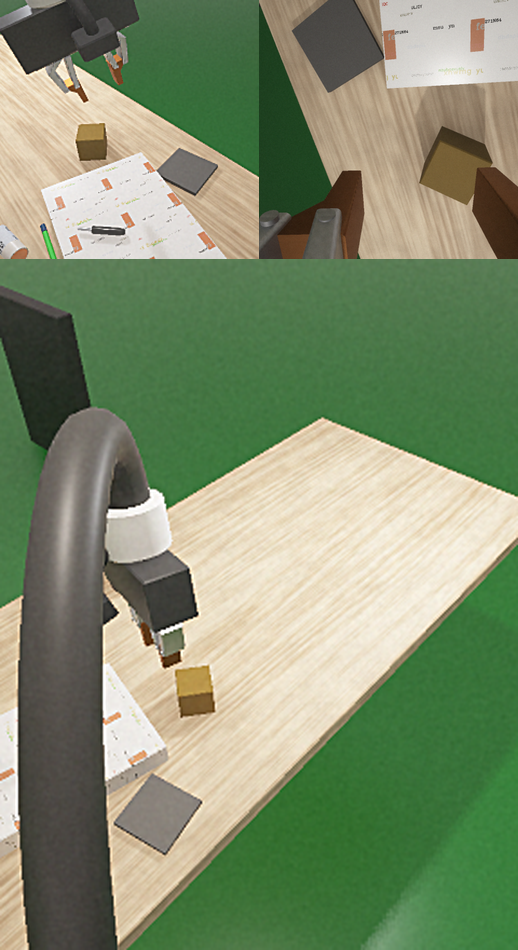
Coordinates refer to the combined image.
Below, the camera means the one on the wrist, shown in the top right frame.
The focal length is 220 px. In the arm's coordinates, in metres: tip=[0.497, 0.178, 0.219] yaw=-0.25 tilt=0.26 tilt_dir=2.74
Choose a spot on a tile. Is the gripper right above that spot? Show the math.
Tile: at (337, 43)
Going straight down, the gripper lands at: (437, 115)
Gap right in the image: about -0.099 m
Gap up in the image: about 0.072 m
Image right, in the arm's axes = (cos(yaw), sin(yaw)) = (cos(-0.25), sin(-0.25)) = (0.969, -0.247)
Image up, in the arm's axes = (-sin(yaw), cos(yaw)) = (0.247, 0.969)
Move = gap right * image right + gap up * image up = -0.099 * (0.969, -0.247) + 0.072 * (0.247, 0.969) = (-0.078, 0.094) m
Goal = tip + move = (0.497, 0.178) + (-0.078, 0.094) = (0.419, 0.272) m
Length of the move = sqrt((-0.078)^2 + 0.094^2) = 0.122 m
Lined up (within 0.02 m)? 0.122 >= 0.02, so no
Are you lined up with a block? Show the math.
Block: at (454, 165)
Going straight down, the gripper lands at: (437, 115)
Gap right in the image: about 0.017 m
Gap up in the image: about -0.031 m
Image right, in the arm's axes = (cos(yaw), sin(yaw)) = (cos(-0.25), sin(-0.25)) = (0.969, -0.247)
Image up, in the arm's axes = (-sin(yaw), cos(yaw)) = (0.247, 0.969)
Move = gap right * image right + gap up * image up = 0.017 * (0.969, -0.247) + (-0.031) * (0.247, 0.969) = (0.009, -0.034) m
Goal = tip + move = (0.497, 0.178) + (0.009, -0.034) = (0.506, 0.144) m
Length of the move = sqrt(0.009^2 + (-0.034)^2) = 0.035 m
Lined up (within 0.02 m)? 0.035 >= 0.02, so no
